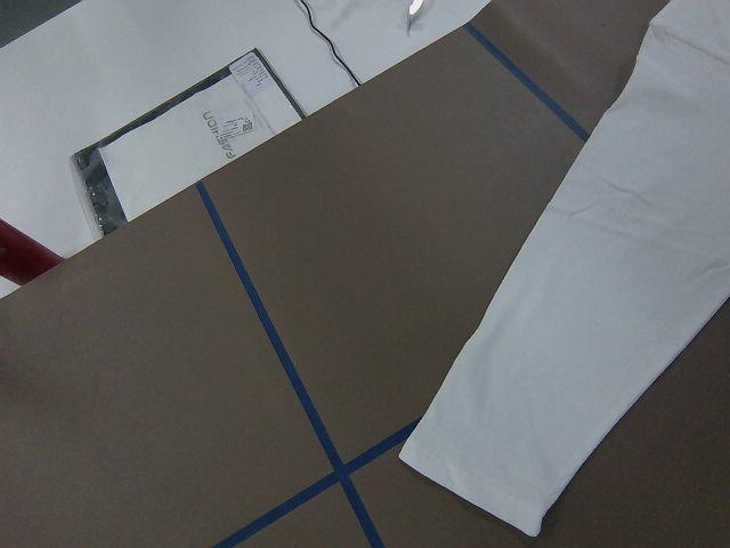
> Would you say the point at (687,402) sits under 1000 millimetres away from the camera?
Yes.
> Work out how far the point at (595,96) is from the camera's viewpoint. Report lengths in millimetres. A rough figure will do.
About 600 millimetres from the camera.
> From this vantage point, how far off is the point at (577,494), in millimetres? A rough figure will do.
Roughly 441 millimetres from the viewpoint.
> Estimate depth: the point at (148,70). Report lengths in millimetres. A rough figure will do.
Around 939 millimetres.
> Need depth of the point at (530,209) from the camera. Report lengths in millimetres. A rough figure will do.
It's roughly 558 millimetres from the lens.
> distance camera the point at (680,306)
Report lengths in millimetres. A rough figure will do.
It's 486 millimetres away.
